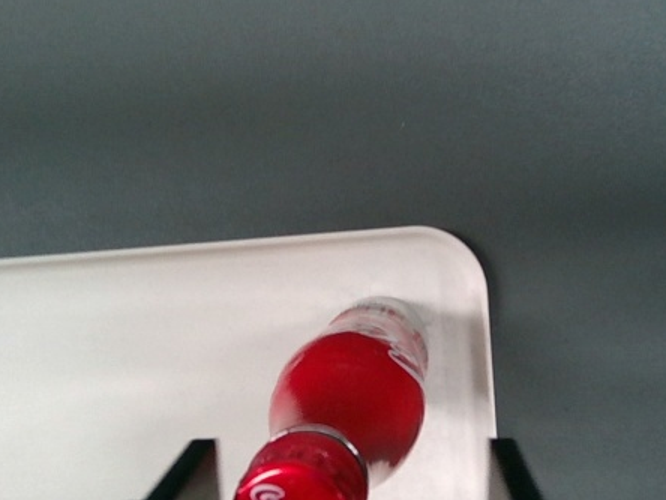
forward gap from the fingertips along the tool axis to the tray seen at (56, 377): 0.149 m
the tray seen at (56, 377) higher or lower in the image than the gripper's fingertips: higher
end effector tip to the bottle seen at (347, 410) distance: 0.017 m
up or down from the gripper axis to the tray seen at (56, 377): down
